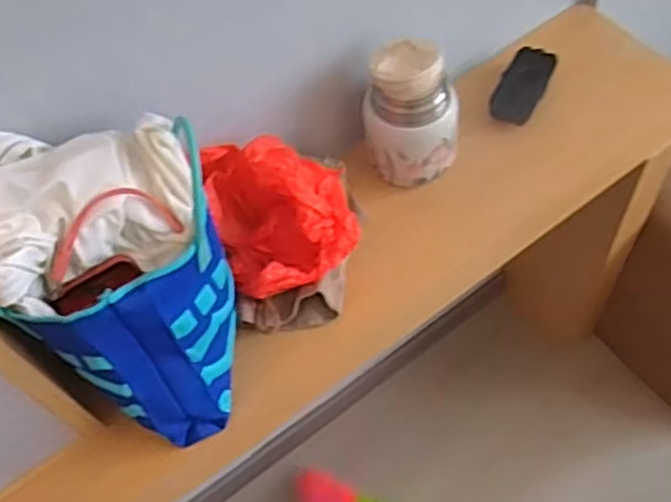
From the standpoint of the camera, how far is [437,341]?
4.551ft

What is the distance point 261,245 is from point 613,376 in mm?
906

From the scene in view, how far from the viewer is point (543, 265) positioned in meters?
1.34

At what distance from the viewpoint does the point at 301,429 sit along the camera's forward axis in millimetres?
1347

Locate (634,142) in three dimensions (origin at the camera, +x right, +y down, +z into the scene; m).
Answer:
(0.349, -0.127, 0.820)

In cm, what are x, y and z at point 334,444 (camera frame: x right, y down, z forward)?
(-0.1, 36.6, 136.0)

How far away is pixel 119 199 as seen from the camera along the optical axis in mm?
543

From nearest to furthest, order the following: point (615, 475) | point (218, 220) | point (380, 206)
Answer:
1. point (218, 220)
2. point (380, 206)
3. point (615, 475)

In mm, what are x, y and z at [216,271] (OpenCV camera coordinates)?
(-100, 17, 608)

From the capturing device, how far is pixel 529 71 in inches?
32.76

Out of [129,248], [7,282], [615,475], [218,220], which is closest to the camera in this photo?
[7,282]

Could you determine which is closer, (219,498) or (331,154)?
(331,154)

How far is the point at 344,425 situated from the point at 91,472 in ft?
2.44

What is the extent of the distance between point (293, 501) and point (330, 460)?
10.0 centimetres

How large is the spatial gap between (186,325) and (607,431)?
101.5 cm

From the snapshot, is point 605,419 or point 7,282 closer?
point 7,282

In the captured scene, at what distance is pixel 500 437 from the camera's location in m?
1.36

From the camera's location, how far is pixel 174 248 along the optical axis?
56.5cm

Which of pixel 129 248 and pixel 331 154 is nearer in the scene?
pixel 129 248

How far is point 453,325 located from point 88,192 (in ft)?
3.17

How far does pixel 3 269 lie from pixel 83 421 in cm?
20.9

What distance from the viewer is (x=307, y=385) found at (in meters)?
0.73

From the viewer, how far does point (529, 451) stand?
1351 millimetres
